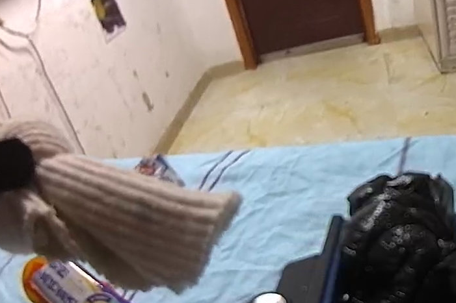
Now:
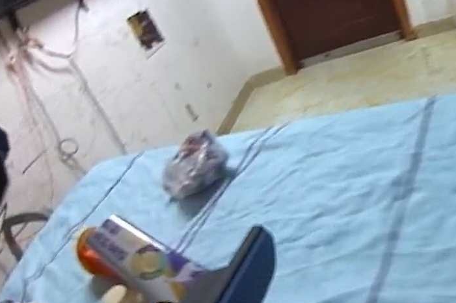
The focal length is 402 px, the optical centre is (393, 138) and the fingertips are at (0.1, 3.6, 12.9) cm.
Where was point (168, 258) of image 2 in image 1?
out of view
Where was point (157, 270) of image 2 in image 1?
out of view
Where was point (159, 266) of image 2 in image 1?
out of view
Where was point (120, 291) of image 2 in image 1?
out of view
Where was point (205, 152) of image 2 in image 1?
[160, 177]
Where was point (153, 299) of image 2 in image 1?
out of view
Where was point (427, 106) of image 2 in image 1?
[402, 149]
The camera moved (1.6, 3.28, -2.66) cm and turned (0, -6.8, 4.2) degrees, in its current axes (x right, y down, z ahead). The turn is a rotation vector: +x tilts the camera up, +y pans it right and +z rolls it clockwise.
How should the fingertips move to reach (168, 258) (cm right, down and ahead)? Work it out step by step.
In image 1: out of view, so can't triangulate
Depth by eye ≈ 21.9 cm
Right of the camera ≈ -14.4 cm
Down from the camera ≈ 7.7 cm
Offset = (right, down, depth) − fingertips = (-14.4, 7.7, 21.9) − (0.1, 3.6, 12.9) = (-14.5, 4.1, 9.0) cm
Between the fingers? no
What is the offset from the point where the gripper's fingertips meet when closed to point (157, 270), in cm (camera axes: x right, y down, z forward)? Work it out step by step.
In image 1: out of view, so can't triangulate
Depth by eye ≈ 21.0 cm
Right of the camera ≈ -14.8 cm
Down from the camera ≈ 8.4 cm
Offset = (right, down, depth) − fingertips = (-14.8, 8.4, 21.0) − (0.1, 3.6, 12.9) = (-14.9, 4.8, 8.1) cm
Between the fingers? no
